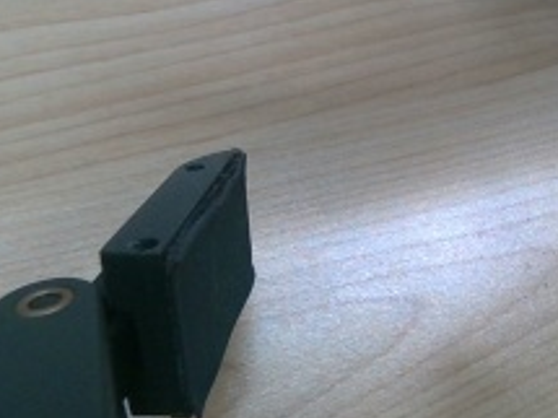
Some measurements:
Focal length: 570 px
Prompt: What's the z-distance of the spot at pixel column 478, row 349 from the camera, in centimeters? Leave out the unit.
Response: 11.7

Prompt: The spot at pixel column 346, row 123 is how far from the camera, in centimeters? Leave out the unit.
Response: 14.5

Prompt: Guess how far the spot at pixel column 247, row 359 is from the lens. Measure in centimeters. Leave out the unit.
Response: 11.5

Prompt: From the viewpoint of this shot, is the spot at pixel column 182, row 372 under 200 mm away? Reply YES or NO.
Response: YES

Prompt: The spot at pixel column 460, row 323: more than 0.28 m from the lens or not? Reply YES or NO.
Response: NO

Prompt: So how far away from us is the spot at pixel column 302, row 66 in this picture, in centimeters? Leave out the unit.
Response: 15.3

